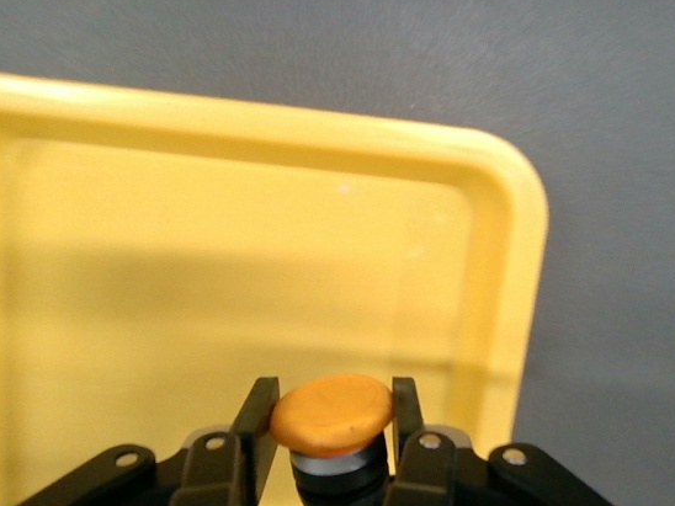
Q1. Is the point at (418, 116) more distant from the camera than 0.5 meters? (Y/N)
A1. N

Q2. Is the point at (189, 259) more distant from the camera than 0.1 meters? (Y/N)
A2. Y

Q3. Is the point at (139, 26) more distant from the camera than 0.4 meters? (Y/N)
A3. N

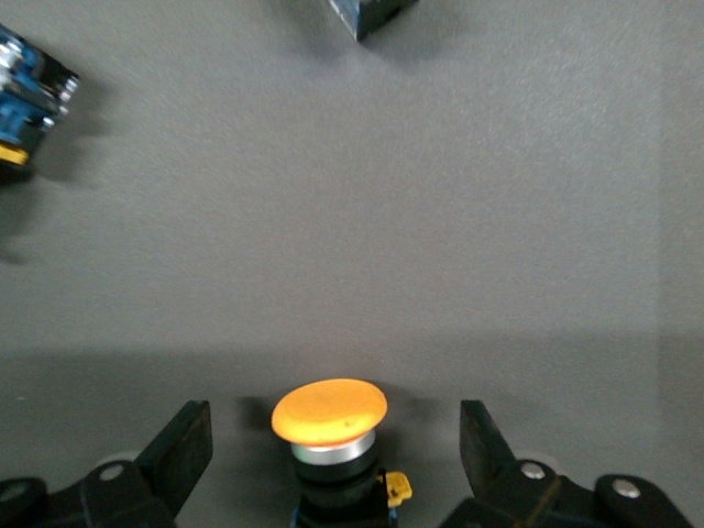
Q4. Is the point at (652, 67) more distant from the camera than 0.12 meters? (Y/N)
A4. Y

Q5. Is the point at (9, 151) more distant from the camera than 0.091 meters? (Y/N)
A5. Y

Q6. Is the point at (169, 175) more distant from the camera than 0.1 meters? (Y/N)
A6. Y

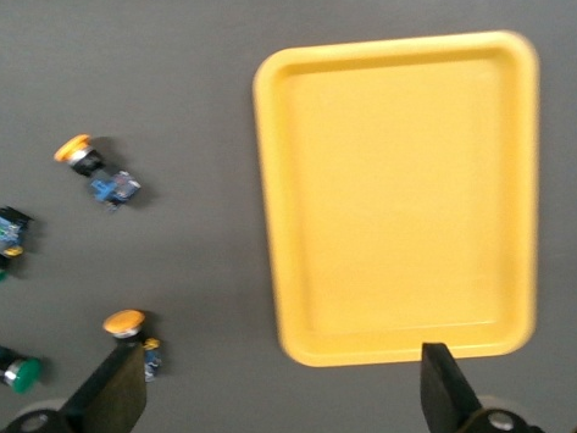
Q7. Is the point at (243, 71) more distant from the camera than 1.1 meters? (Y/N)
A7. N

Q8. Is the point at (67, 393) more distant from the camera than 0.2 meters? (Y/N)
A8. Y

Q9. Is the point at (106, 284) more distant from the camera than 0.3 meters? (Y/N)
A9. Y

